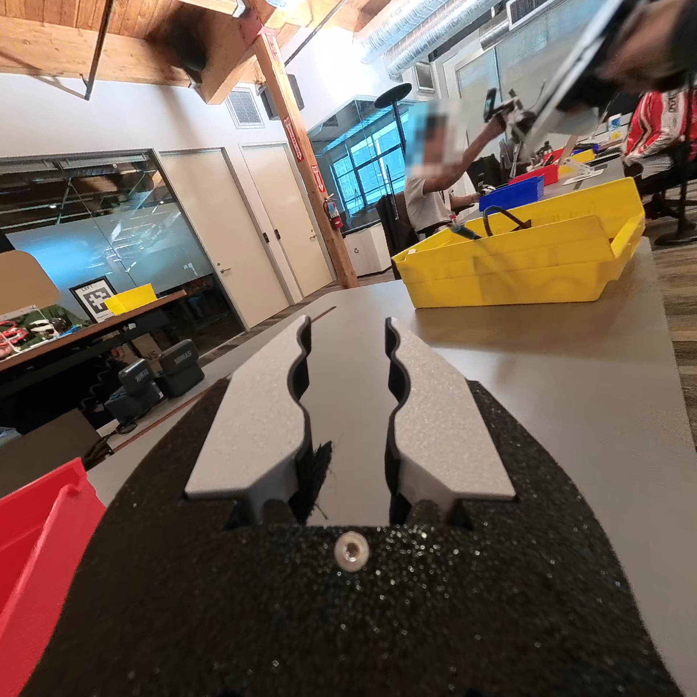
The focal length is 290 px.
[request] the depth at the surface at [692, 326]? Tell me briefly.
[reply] It's about 1.28 meters away.
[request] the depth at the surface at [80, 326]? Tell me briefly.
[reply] It's about 1.68 meters away.
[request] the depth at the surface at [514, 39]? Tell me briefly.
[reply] It's about 4.70 meters away.
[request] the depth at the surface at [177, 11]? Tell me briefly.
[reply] It's about 3.09 meters away.
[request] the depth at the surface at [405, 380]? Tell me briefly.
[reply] It's about 0.10 meters away.
